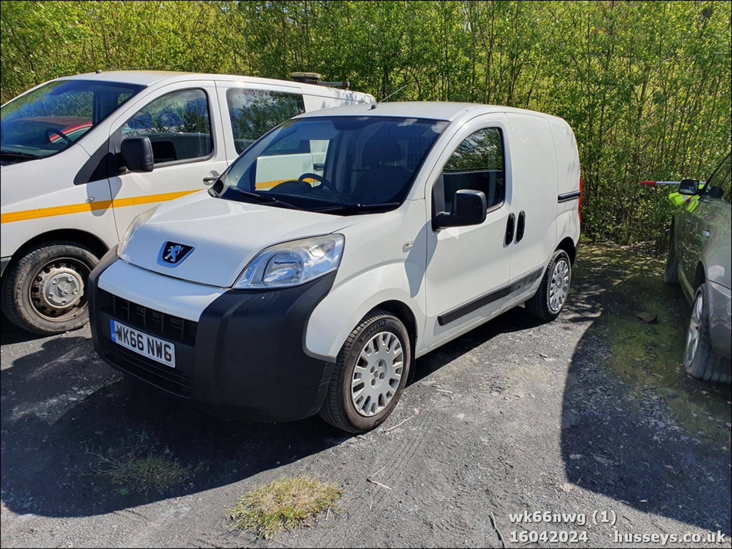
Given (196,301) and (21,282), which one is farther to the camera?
(21,282)

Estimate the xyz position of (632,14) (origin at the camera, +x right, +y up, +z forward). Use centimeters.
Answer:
(291, 285, 620)

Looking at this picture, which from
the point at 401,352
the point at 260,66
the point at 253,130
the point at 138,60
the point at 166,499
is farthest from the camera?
the point at 260,66

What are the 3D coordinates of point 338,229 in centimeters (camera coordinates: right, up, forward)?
(-14, 23, 292)

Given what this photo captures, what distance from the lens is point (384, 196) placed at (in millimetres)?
3264

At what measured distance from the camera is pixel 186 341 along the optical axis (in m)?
2.67

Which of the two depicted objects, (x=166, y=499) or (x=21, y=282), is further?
(x=21, y=282)

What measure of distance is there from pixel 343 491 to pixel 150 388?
1.09 m

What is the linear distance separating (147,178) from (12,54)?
7.16ft

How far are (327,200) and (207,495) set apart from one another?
1684 millimetres

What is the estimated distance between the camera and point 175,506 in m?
2.51

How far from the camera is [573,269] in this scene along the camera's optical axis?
6.51 m

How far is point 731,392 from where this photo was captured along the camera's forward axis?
2.44 meters

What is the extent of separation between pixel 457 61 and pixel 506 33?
666mm

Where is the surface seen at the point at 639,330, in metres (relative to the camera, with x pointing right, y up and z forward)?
(2.26, -0.47, 4.67)

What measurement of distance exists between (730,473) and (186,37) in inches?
308

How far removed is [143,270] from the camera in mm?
2916

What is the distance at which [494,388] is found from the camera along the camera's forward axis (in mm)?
3715

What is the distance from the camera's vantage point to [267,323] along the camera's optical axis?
102 inches

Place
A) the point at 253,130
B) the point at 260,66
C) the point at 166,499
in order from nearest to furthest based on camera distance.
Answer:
the point at 166,499 → the point at 253,130 → the point at 260,66

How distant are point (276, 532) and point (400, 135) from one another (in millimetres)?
2379

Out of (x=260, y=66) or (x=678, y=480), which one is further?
(x=260, y=66)

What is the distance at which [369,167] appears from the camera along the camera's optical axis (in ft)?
11.5
